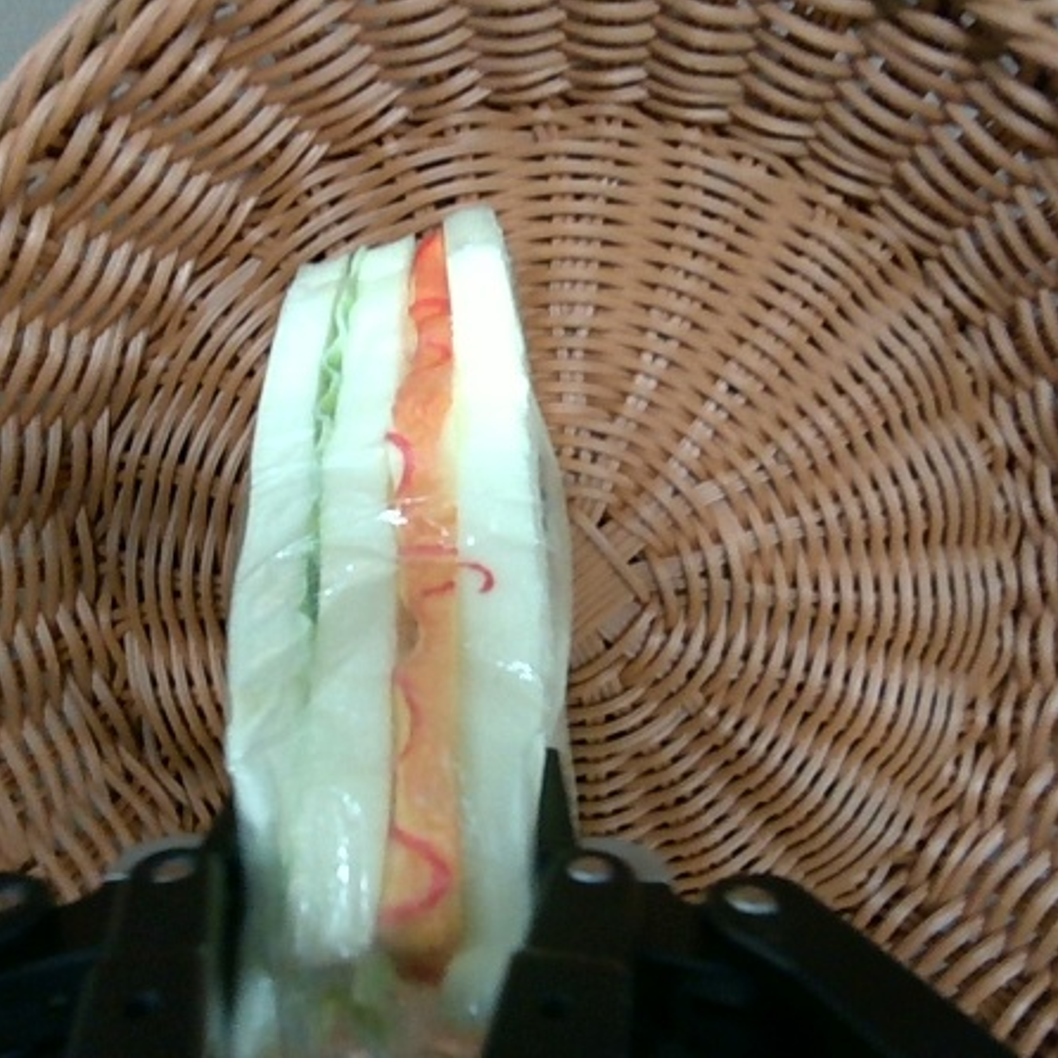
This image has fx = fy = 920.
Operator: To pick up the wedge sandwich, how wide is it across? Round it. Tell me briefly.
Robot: The wedge sandwich has a width of 5 centimetres.
